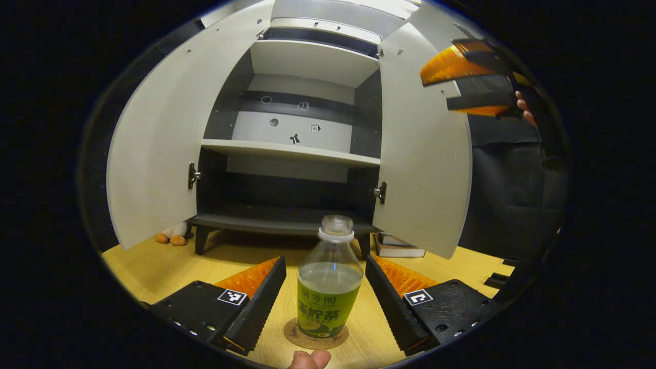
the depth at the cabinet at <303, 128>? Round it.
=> approximately 58cm
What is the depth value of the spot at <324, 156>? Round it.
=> approximately 38cm
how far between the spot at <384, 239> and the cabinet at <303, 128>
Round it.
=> approximately 52cm
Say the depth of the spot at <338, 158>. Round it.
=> approximately 38cm
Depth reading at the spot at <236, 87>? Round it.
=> approximately 37cm
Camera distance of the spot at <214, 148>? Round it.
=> approximately 32cm
